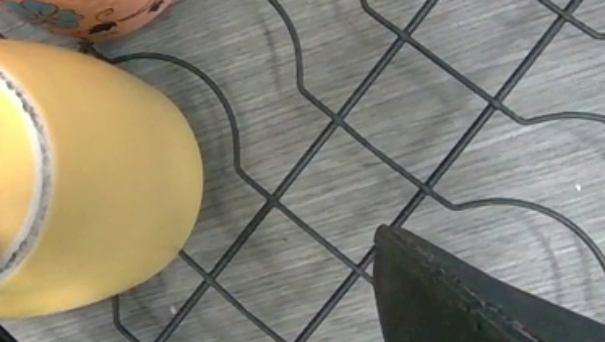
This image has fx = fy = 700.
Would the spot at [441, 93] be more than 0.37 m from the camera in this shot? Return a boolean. False
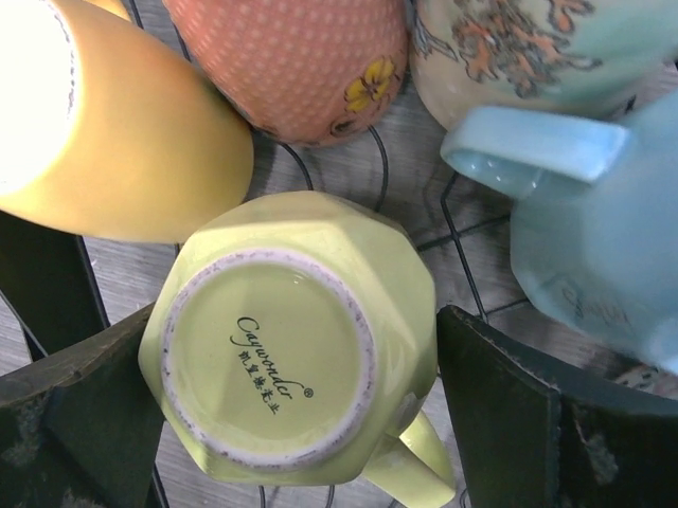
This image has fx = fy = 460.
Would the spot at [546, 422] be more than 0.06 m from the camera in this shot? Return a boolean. True
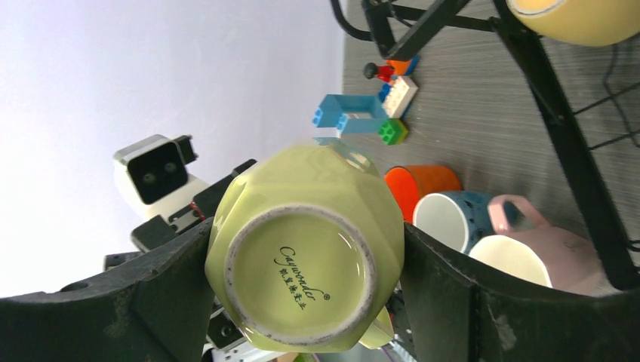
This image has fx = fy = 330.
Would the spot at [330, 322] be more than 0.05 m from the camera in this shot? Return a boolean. True
